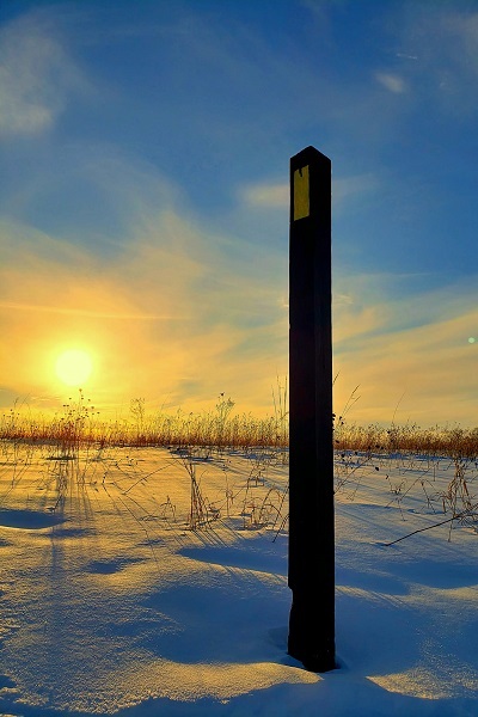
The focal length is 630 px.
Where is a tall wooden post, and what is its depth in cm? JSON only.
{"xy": [310, 416], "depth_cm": 150.3}
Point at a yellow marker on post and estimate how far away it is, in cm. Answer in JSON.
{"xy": [301, 194], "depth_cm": 161.9}
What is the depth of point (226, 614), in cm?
163.0
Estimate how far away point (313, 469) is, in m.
1.494
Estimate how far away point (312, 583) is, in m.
1.481
